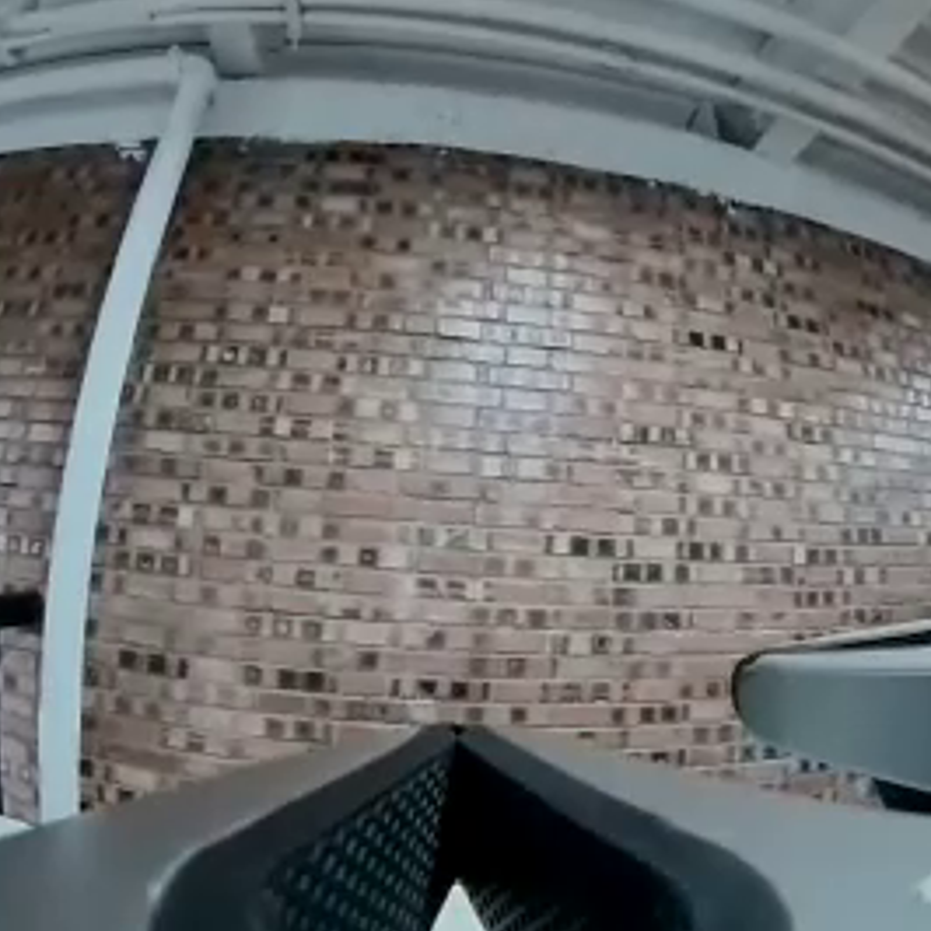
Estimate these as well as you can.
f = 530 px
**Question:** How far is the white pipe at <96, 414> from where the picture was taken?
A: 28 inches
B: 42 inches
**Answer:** B

